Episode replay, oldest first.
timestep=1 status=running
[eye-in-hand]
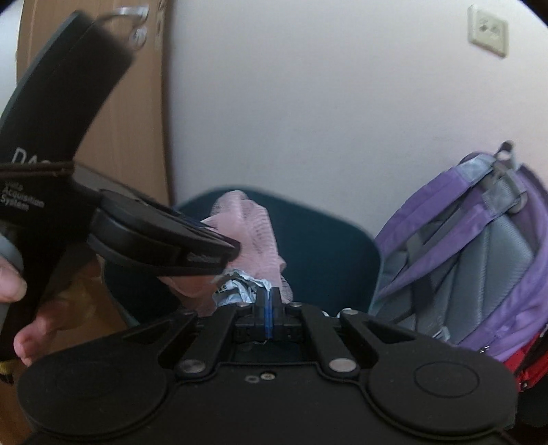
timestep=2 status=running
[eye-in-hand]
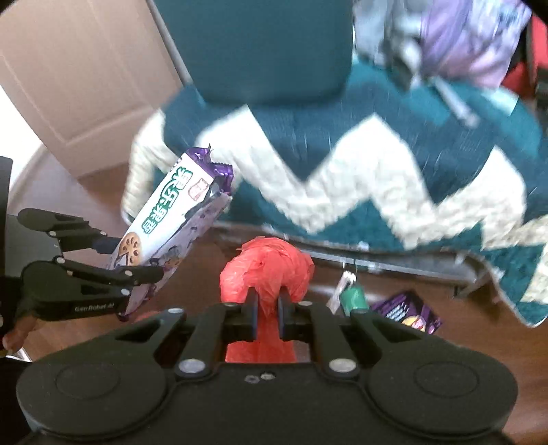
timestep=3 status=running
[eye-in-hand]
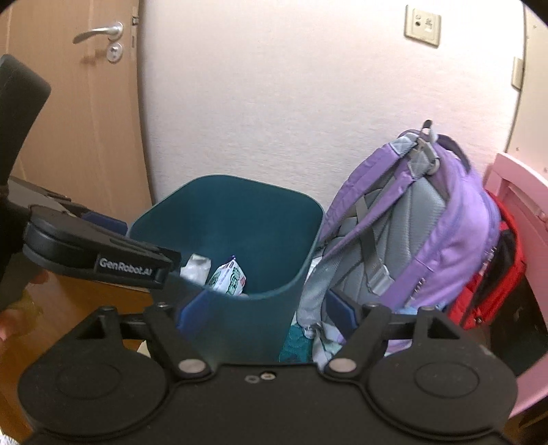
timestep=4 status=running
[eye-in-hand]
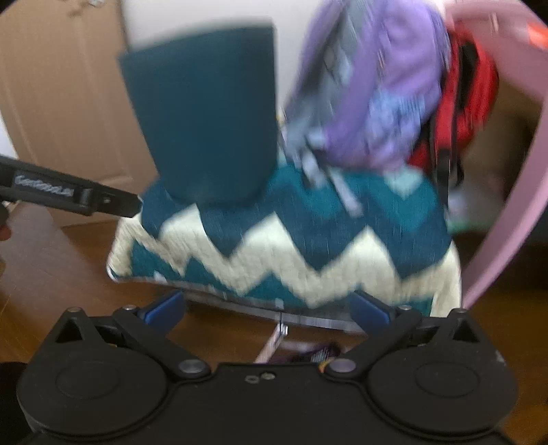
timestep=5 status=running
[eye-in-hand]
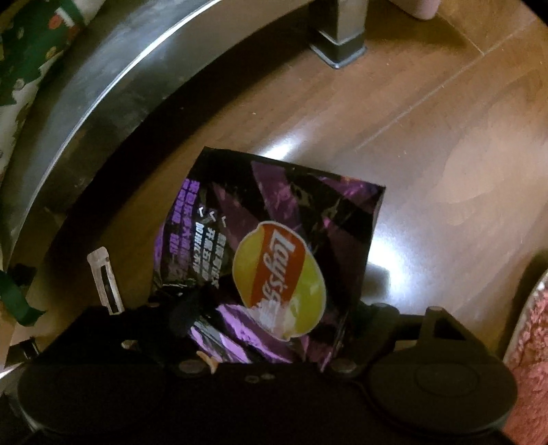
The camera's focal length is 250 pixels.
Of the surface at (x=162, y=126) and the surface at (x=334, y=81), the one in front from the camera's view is the surface at (x=334, y=81).
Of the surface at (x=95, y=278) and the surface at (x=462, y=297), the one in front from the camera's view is the surface at (x=462, y=297).
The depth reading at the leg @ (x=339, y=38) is 0.15 m.
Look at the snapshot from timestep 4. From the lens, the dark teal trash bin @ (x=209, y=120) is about 0.31 m away.
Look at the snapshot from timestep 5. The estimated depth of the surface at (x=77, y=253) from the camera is 0.21 m.
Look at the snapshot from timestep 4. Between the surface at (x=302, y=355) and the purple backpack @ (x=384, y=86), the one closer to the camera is the purple backpack @ (x=384, y=86).
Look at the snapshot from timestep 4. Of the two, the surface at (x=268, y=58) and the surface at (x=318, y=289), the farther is the surface at (x=318, y=289).
